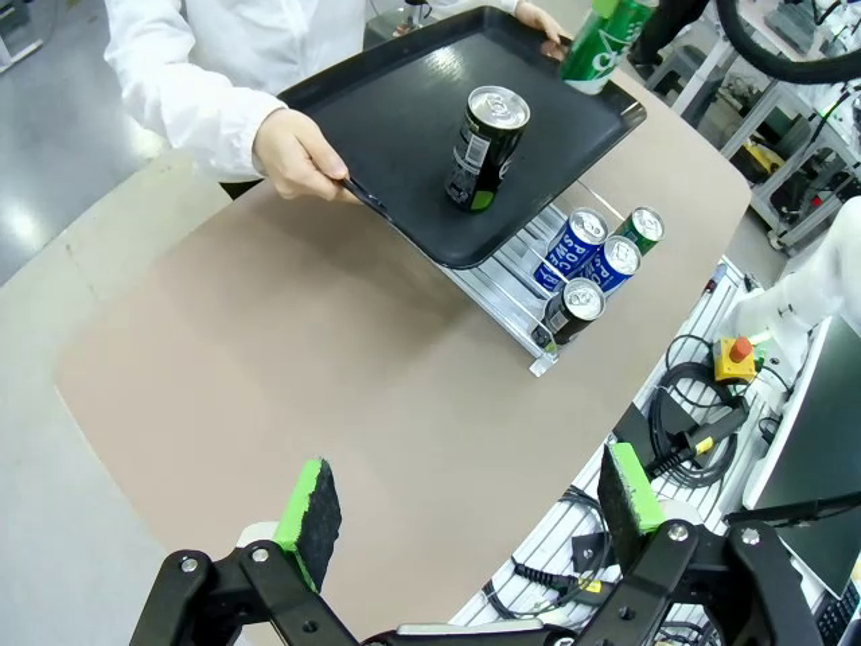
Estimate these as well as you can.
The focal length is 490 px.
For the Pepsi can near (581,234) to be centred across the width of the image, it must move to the left.
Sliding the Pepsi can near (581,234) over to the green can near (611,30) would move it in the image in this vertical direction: up.
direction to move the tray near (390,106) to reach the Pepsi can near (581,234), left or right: right
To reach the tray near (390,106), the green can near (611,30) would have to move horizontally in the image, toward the left.
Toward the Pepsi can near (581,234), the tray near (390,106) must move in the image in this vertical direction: down.
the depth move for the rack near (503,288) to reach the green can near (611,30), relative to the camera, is closer
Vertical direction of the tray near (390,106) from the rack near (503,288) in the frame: up
